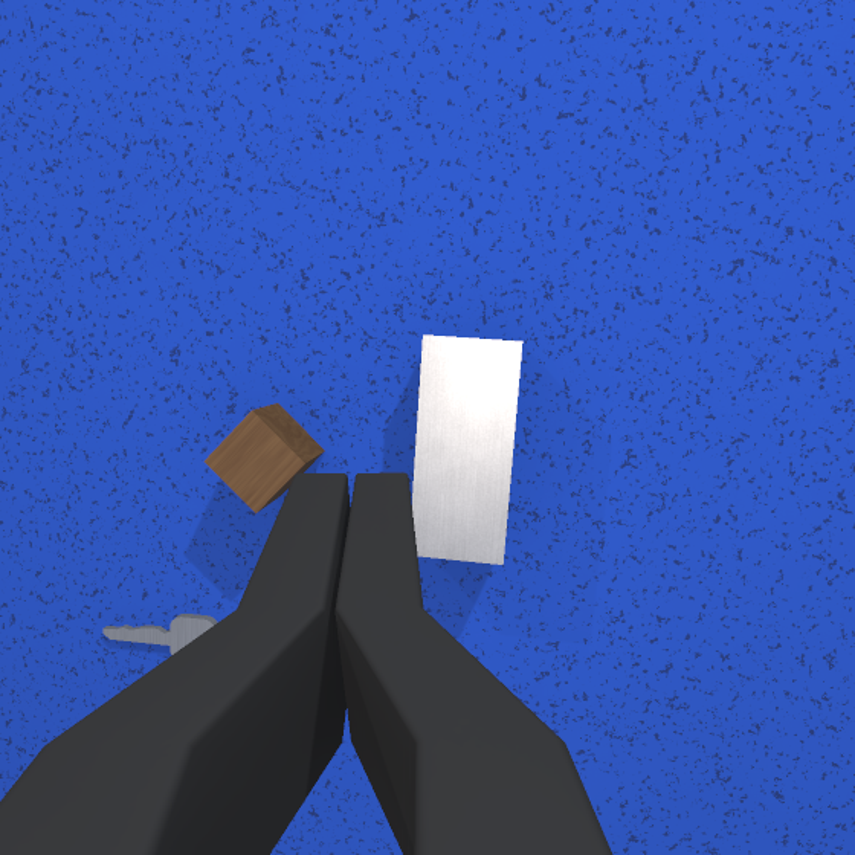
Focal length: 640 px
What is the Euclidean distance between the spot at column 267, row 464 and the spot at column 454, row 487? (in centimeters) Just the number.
6.8
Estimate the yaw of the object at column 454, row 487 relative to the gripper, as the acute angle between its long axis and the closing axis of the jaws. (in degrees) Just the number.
86
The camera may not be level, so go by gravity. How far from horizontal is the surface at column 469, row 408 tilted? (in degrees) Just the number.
0
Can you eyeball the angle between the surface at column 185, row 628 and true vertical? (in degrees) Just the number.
90
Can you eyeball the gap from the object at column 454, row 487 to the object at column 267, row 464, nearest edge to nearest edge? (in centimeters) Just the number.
3.9
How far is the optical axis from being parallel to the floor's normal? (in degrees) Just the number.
10
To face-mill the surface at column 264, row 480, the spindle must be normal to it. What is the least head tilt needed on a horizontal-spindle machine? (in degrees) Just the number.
90
